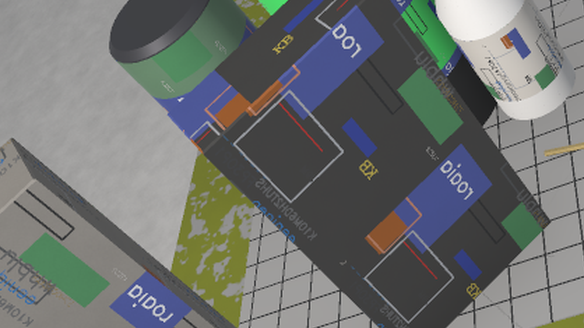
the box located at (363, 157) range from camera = 0.434 m
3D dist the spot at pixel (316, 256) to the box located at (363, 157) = 0.045 m
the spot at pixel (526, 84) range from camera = 0.527 m
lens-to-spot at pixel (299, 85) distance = 0.407 m
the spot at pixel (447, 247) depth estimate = 0.474 m
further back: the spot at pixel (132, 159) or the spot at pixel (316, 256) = the spot at pixel (132, 159)
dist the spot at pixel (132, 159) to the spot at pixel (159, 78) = 1.933 m
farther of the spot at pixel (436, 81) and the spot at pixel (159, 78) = the spot at pixel (159, 78)
